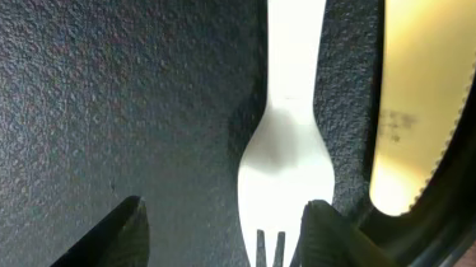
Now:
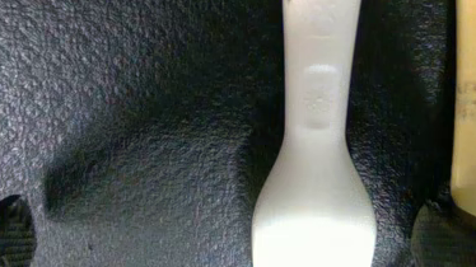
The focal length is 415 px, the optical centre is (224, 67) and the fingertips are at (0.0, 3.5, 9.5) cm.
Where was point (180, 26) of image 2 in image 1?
[188, 11]
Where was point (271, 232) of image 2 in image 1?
[254, 182]
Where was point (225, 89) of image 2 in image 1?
[222, 62]
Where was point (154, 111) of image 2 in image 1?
[167, 76]
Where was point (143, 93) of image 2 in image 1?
[158, 63]
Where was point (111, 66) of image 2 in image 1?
[136, 41]
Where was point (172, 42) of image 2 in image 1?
[182, 24]
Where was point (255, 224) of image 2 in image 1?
[240, 175]
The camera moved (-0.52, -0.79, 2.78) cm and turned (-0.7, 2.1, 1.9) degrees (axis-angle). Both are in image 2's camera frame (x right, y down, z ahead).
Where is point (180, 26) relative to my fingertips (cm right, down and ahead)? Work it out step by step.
Match in image 1: (188, 11)
Lens distortion: small
With the camera's turn undone = (188, 11) rotated by (0.7, -2.1, -1.9) degrees = (171, 7)
Shift in y = 7 - 26 = -19 px
Pixels from centre = 7 - 67 = -60 px
Depth = (focal length × move down - pixels from centre × move ahead) / shift = (415 × (-0.79) - (-60) × 2.78) / (-19) = (-327.85 - (-166.8)) / (-19) = -161.05 / (-19) = 8.5 cm
Right of the camera = (x - centre x) × depth / focal length = (180 - 224) × 8.5 / 415 = -0.9 cm
Down from the camera = (y - centre y) × depth / focal length = (26 - 67) × 8.5 / 415 = -0.8 cm
From the fingertips = (right, down, depth) - fingertips = (-0.9, -0.8, 8.5) - (0.0, 3.5, 9.5) = (-0.9, -4.3, -1.0) cm
If I closed now, would that point be between the fingertips? no
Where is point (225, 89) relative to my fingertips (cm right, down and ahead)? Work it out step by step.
Match in image 1: (222, 62)
Lens distortion: small
With the camera's turn undone = (222, 62) rotated by (0.7, -2.1, -1.9) degrees = (207, 57)
Shift in y = 57 - 89 = -32 px
Pixels from centre = 57 - 67 = -10 px
Depth = (focal length × move down - pixels from centre × move ahead) / shift = (415 × (-0.79) - (-10) × 2.78) / (-32) = (-327.85 - (-27.8)) / (-32) = -300.05 / (-32) = 9.4 cm
Right of the camera = (x - centre x) × depth / focal length = (225 - 224) × 9.4 / 415 = 0.0 cm
Down from the camera = (y - centre y) × depth / focal length = (89 - 67) × 9.4 / 415 = 0.5 cm
From the fingertips = (right, down, depth) - fingertips = (0.0, 0.5, 9.4) - (0.0, 3.5, 9.5) = (0.0, -3.0, -0.1) cm
If I closed now, would that point be between the fingertips? no
